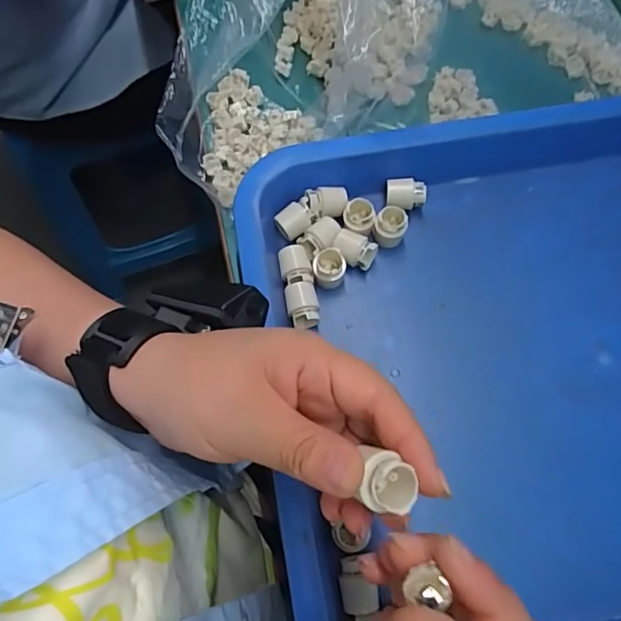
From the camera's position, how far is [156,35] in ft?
2.045

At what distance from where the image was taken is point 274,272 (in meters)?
0.354

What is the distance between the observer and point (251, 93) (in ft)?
1.323

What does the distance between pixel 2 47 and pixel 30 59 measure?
0.028 metres

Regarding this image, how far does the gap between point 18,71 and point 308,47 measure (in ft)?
1.187

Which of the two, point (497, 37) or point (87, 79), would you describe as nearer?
point (497, 37)

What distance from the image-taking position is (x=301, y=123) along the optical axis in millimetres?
393

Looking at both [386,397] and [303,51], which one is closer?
[386,397]

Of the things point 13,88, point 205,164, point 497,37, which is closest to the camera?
point 205,164

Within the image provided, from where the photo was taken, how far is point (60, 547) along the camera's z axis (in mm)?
176

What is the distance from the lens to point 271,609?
1.065 ft

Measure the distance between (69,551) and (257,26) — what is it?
0.372 meters

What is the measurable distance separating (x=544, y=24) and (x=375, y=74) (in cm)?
14.9

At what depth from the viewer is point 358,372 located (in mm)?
202

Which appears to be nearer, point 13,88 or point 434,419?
point 434,419

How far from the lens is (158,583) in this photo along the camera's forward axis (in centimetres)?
21.1

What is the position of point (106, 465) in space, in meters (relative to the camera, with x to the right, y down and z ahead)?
(-0.083, 0.063, 0.209)

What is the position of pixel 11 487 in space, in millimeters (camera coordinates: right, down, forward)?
(-102, 61, 176)

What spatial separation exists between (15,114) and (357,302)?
509 millimetres

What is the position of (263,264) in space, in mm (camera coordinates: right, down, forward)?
(-32, -31, 354)

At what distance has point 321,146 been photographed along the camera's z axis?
351 mm

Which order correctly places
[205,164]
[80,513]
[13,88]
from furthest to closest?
1. [13,88]
2. [205,164]
3. [80,513]
